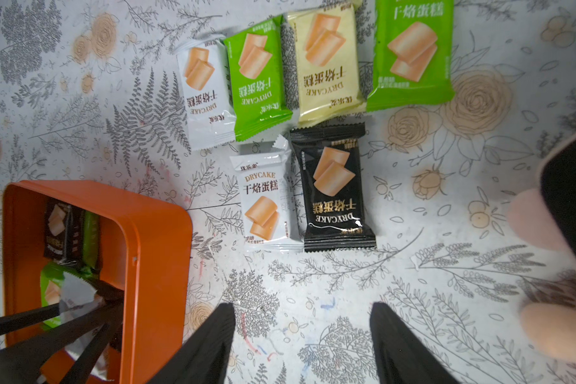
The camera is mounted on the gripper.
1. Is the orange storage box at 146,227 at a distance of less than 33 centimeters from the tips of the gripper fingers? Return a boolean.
True
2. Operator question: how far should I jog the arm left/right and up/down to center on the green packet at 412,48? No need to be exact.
7 centimeters to the right and 10 centimeters up.
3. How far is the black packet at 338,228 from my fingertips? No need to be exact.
7 centimeters.
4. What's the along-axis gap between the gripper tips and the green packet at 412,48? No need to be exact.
9 centimeters.
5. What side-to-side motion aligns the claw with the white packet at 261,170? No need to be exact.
3 centimeters to the left.
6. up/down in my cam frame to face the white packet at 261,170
Up.
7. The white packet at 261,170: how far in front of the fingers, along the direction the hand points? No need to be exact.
10 centimeters.
